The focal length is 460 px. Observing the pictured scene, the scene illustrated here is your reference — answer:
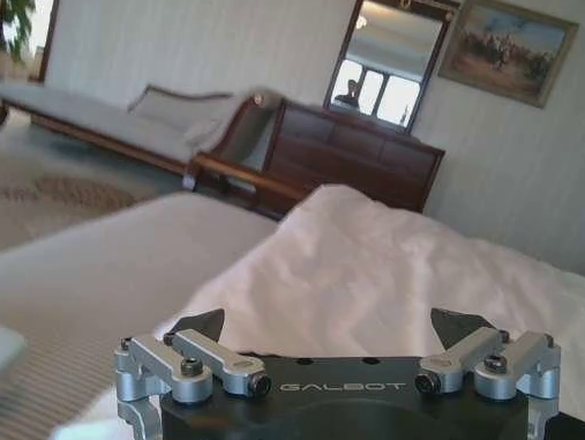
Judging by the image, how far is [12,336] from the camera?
1.748 feet

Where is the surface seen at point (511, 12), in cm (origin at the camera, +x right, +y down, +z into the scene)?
(158.1, -149.7, 319.7)

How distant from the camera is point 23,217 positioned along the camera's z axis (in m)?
2.153

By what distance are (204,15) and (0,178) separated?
1.981 m

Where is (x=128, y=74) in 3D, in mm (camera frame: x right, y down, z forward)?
(-1357, -1208, 3789)

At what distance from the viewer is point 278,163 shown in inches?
126.52

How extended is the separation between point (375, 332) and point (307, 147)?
8.691 feet

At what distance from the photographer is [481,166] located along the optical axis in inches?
135.76

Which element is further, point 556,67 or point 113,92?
point 113,92

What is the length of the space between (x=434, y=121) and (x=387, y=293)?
3.001m

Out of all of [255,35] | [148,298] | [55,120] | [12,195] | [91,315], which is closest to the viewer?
[91,315]

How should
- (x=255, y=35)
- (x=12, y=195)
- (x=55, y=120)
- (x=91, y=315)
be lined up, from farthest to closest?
(x=255, y=35)
(x=55, y=120)
(x=12, y=195)
(x=91, y=315)

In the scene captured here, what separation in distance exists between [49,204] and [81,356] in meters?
2.007

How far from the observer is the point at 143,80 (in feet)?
12.389

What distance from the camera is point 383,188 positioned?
311.6 cm

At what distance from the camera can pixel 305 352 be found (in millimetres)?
459

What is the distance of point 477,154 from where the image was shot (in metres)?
3.437

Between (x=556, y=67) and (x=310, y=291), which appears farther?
(x=556, y=67)

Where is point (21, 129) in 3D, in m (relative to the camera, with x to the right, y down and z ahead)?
(-2.145, -0.714, 3.632)

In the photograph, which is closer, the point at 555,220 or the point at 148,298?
the point at 148,298

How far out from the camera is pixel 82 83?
152.19 inches

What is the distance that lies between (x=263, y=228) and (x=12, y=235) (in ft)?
3.895

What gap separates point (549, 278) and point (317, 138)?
208.4 centimetres
